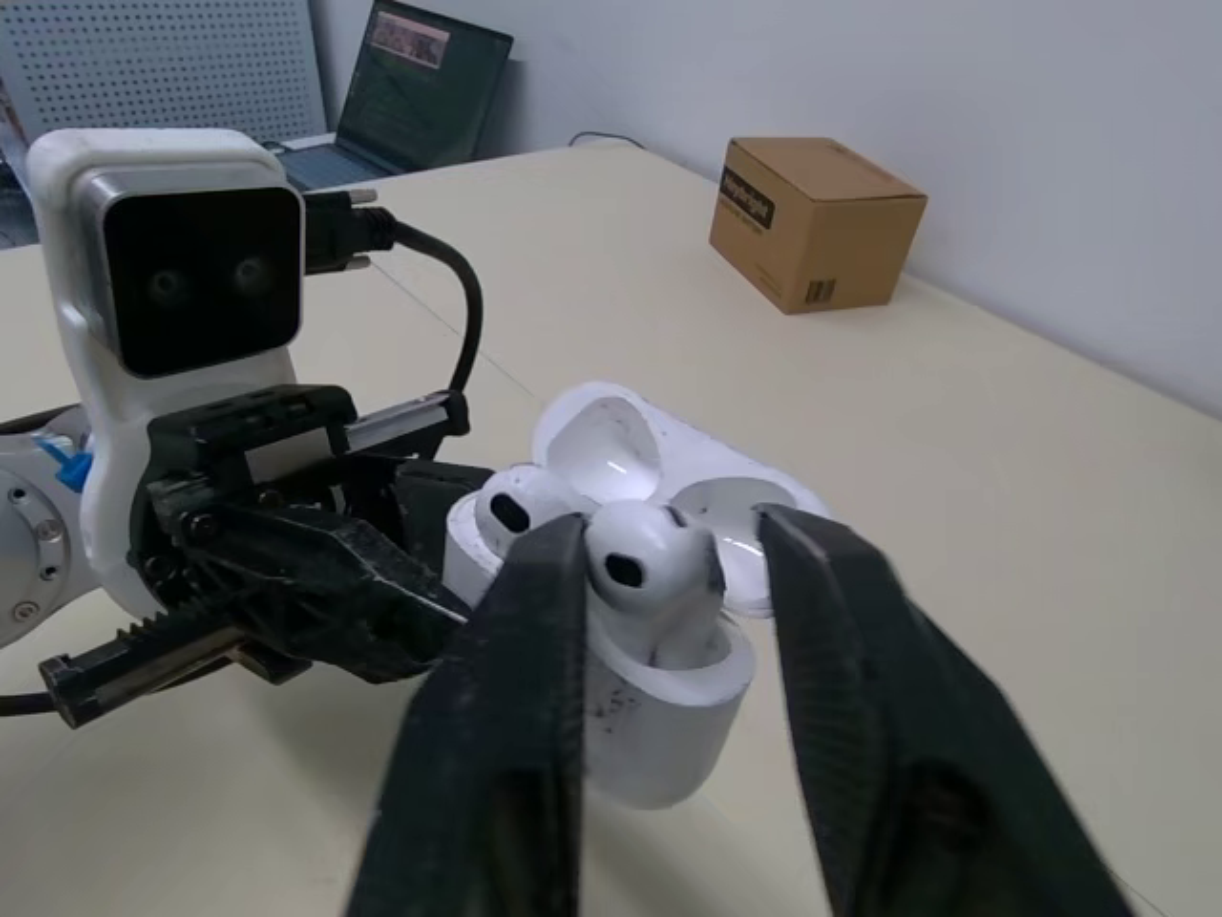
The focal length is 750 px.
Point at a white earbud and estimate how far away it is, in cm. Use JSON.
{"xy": [655, 568], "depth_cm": 9.3}
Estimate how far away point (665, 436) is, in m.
0.118
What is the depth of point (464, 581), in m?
0.111
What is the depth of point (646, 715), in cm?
9.9
